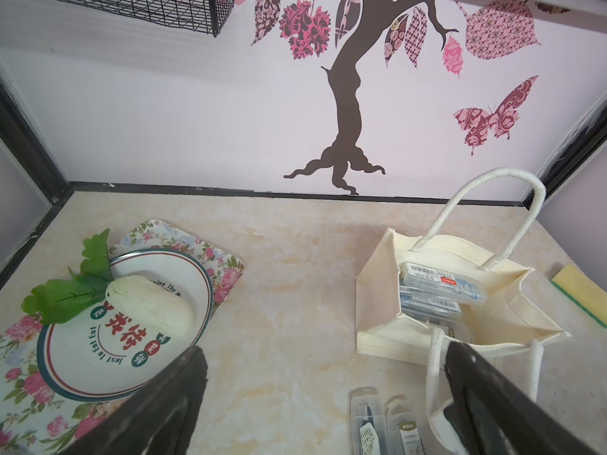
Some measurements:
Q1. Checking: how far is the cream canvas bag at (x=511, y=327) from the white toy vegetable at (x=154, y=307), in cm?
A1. 48.5

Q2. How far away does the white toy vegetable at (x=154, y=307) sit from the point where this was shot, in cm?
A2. 33.1

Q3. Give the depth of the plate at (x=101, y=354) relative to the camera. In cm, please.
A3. 32.5

